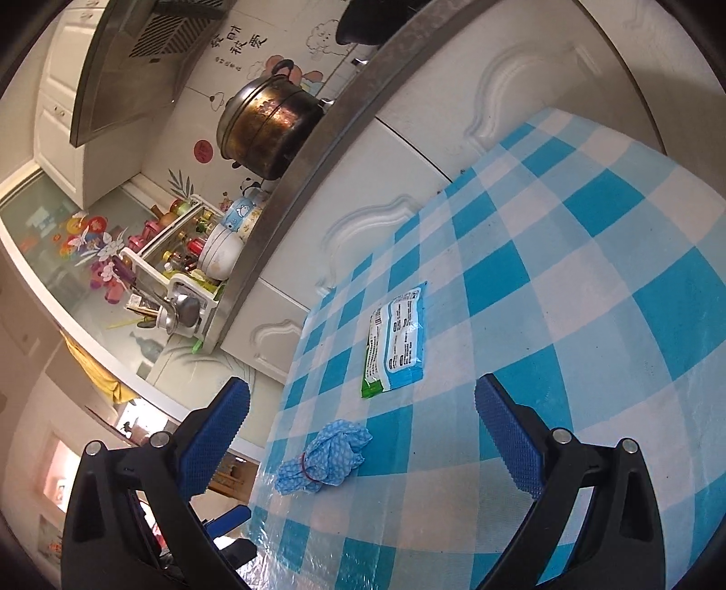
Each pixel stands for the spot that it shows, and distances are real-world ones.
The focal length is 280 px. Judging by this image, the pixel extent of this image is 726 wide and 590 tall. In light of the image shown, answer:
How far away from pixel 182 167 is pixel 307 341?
3.425 feet

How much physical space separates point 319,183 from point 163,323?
0.614m

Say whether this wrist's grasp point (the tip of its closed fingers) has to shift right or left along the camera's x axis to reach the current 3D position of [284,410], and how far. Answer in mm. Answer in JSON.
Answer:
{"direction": "left", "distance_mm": 132}

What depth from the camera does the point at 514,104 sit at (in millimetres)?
284

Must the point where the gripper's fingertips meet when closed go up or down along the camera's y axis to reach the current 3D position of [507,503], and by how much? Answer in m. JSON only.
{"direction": "down", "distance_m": 0.065}

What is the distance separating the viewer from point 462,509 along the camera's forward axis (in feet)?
0.377

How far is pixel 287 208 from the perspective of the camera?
1.437 feet

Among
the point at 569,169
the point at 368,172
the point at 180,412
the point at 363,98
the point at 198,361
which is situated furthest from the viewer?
the point at 198,361

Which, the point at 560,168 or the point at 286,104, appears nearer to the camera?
the point at 560,168

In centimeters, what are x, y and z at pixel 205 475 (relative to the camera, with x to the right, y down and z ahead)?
(-5.1, 5.6, 6.5)

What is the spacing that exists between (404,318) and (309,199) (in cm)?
29.8

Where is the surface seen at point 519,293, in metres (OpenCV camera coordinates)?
(0.109, -0.005, 0.176)

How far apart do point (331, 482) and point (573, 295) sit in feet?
0.730

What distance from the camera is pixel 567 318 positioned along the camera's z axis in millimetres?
132

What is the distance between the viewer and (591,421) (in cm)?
9.0

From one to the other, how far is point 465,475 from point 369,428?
0.112 metres

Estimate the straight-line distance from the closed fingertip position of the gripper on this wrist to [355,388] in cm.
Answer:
16.6

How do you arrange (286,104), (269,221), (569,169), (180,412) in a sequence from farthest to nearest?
(180,412) → (286,104) → (269,221) → (569,169)

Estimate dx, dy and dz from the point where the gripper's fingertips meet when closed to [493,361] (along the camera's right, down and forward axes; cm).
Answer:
(8.2, 0.3, 3.5)

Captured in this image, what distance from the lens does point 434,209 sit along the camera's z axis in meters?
0.382

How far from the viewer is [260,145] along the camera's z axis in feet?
1.731

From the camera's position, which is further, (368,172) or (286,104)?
(286,104)

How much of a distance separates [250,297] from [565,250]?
634 mm

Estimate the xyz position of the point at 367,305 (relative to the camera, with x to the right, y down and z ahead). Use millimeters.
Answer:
(3, 6, 387)

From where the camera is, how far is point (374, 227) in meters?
0.468

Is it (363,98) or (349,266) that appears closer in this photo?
(363,98)

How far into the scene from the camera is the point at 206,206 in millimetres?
887
